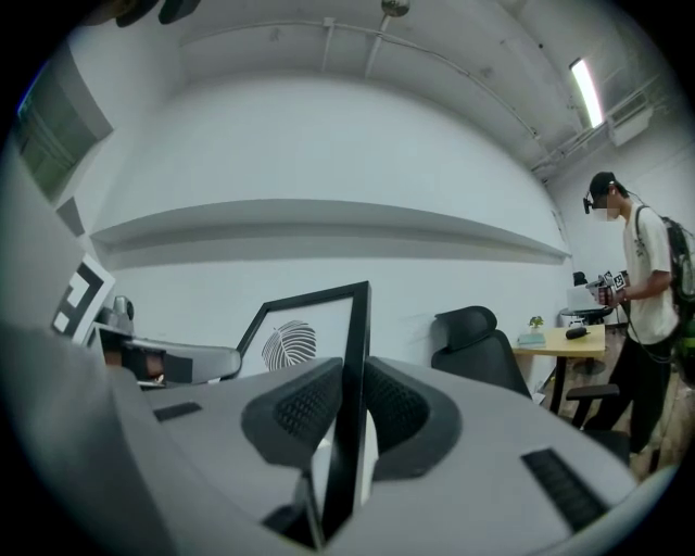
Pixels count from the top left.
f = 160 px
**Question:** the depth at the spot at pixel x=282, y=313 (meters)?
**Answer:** Approx. 0.163 m

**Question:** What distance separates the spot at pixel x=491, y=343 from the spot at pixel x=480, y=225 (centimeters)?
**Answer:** Approx. 61.6 cm

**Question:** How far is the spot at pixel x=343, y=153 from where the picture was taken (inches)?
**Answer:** Approx. 23.7 in

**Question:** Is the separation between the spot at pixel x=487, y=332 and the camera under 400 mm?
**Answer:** Nope

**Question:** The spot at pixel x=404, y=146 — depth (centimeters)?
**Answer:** Approx. 72.7 cm

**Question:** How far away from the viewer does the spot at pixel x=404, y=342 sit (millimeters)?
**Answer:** Approx. 649 mm

